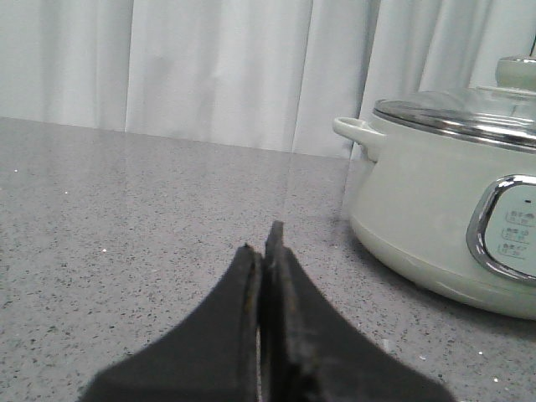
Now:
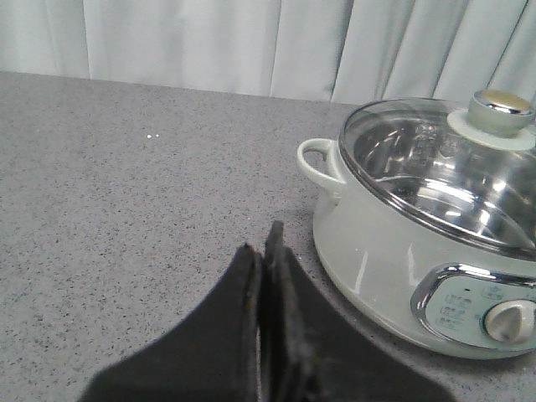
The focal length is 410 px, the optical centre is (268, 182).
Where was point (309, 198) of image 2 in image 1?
[339, 211]
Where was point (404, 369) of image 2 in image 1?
on the gripper
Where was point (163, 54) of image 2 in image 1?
[195, 111]
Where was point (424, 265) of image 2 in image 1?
[477, 186]
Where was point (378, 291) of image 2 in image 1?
[429, 237]
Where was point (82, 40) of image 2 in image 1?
[123, 96]
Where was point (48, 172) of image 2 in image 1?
[82, 179]
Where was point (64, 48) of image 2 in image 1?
[106, 104]
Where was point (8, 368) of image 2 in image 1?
[27, 297]
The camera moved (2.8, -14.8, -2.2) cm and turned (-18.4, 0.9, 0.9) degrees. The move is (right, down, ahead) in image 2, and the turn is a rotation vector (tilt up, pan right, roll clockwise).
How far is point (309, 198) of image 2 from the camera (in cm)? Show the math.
Match in image 1: (339, 211)
Lens distortion: small
Corrected for the turn = (339, 211) rotated by (18.4, -0.9, -0.9) degrees = (334, 76)
Parallax in y = 76 − 198 = -122 px
Pixels from centre = 76 − 182 = -106 px
Depth = (focal length × move down − pixels from centre × move ahead) ÷ parallax = (410 × (-14.8) − (-106) × (-2.2)) ÷ (-122) = (-6068 − 233.2) ÷ (-122) = -6301.2 ÷ (-122) = 51.6 cm
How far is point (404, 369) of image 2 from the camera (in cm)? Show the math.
Match in image 1: it moves with the camera, so can't triangulate
Estimated depth ≈ 6.2 cm
